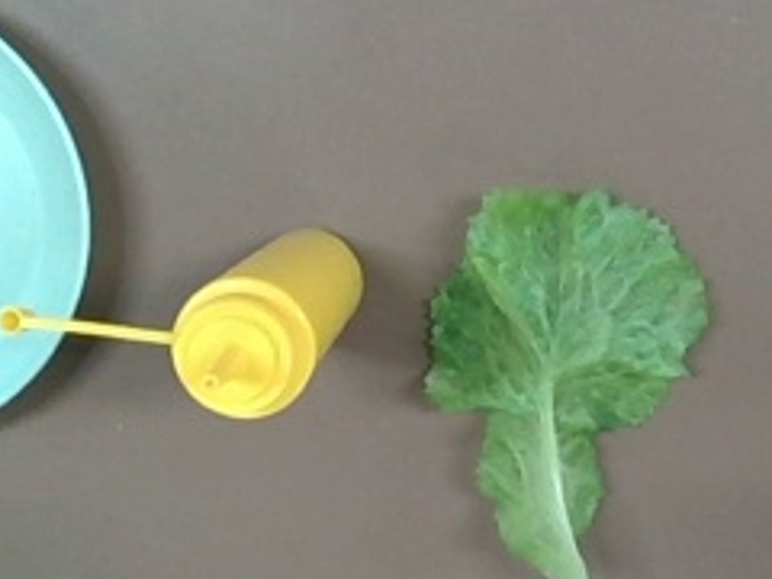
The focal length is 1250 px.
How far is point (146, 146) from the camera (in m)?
0.540
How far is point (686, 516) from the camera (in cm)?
56.2
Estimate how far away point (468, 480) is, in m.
0.562
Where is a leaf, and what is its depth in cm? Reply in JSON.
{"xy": [567, 320], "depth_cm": 52.8}
